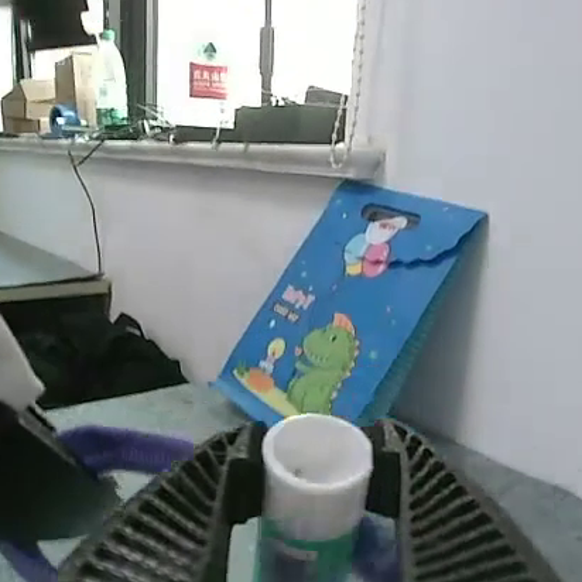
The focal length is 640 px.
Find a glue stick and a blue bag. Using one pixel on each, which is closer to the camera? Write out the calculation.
Glue stick: at (312, 502), depth ≈ 11.1 cm
Blue bag: at (351, 307), depth ≈ 59.4 cm
Depths: 11.1 < 59.4
Answer: glue stick
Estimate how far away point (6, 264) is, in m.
1.314
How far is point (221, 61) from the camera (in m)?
0.951
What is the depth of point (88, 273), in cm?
126.6
